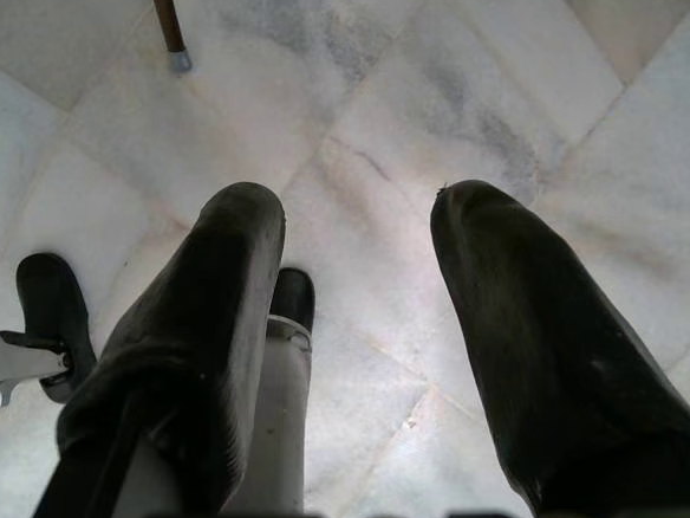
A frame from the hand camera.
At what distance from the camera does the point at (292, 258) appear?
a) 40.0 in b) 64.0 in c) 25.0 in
c)

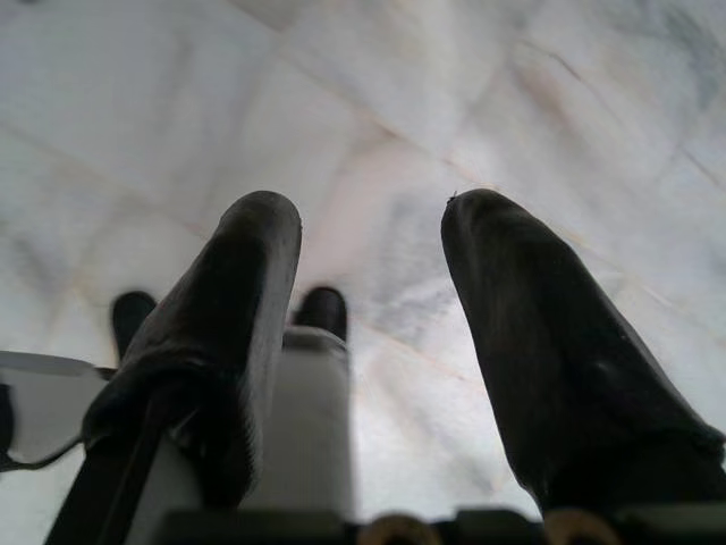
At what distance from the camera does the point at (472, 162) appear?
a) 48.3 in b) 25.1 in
b)

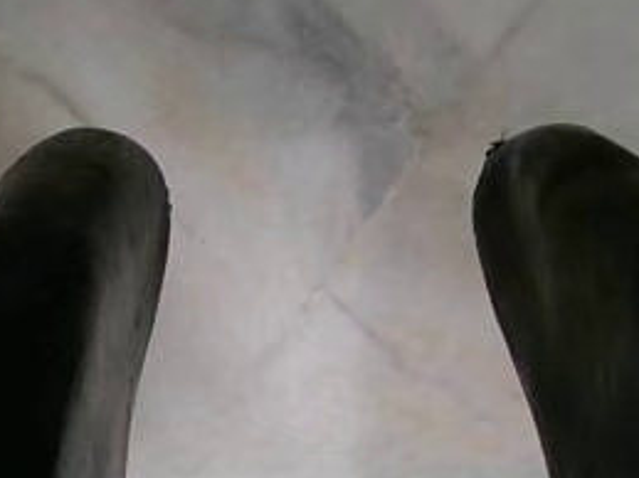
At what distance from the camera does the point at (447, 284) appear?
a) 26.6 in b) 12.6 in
a)

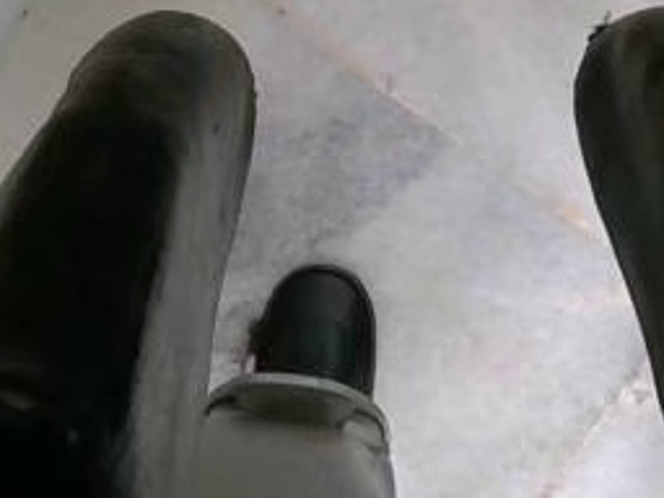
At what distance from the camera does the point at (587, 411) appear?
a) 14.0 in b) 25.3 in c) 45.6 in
b)

